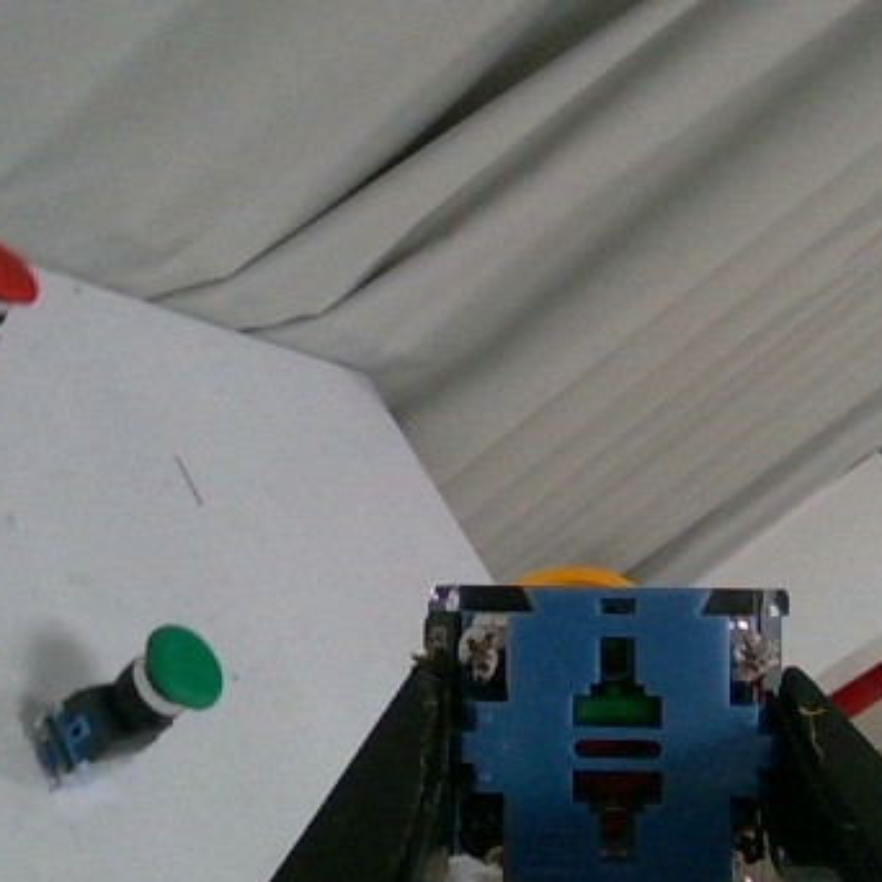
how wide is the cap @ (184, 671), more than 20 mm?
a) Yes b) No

a

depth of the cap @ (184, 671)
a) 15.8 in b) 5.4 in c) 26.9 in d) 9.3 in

a

